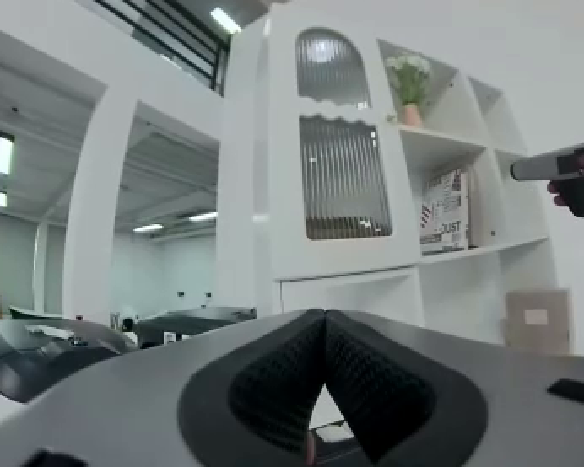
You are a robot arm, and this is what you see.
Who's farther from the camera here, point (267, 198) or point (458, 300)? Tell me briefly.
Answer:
The more distant is point (458, 300).
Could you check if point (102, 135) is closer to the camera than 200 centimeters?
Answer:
yes
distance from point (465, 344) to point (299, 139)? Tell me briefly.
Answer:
It's about 43.1 centimeters.
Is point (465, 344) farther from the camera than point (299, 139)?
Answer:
no
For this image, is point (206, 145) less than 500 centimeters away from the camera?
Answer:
yes
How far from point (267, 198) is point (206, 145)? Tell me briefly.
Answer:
Best guess: 202.2 centimeters.
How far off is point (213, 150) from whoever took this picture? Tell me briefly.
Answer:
I'd estimate 227.7 centimeters.
